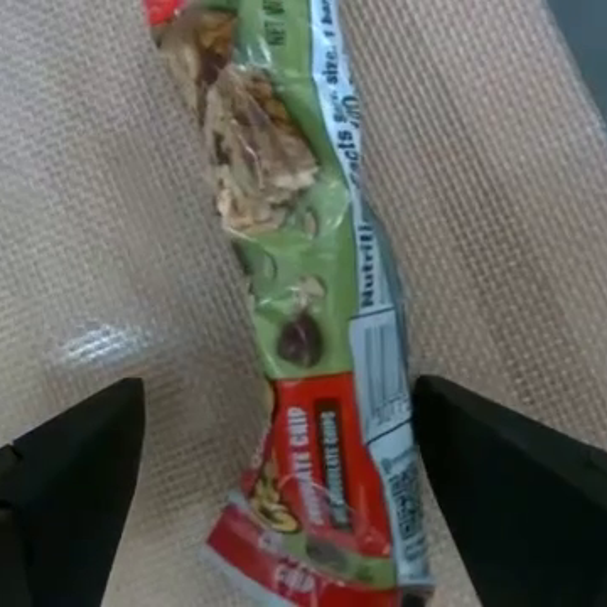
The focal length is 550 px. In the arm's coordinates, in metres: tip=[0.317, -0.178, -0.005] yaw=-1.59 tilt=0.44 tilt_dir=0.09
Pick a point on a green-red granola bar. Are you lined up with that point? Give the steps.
Green-red granola bar: pixel (307, 289)
Spot straight below the gripper: (285, 404)
Offset right in the picture: about 0.003 m
Offset up in the picture: about 0.019 m
Picture right, in the arm's axes = (cos(yaw), sin(yaw)) = (cos(-1.59), sin(-1.59)) = (-0.019, -1.000)
Picture up, in the arm's axes = (-sin(yaw), cos(yaw)) = (1.000, -0.019)
Move = offset right * picture right + offset up * picture up = 0.003 * (-0.019, -1.000) + 0.019 * (1.000, -0.019) = (0.019, -0.003) m
Goal = tip + move = (0.317, -0.178) + (0.019, -0.003) = (0.336, -0.181) m
Distance to move = sqrt(0.019^2 + (-0.003)^2) = 0.019 m
Lined up (within 0.02 m)? 0.019 < 0.02, so yes
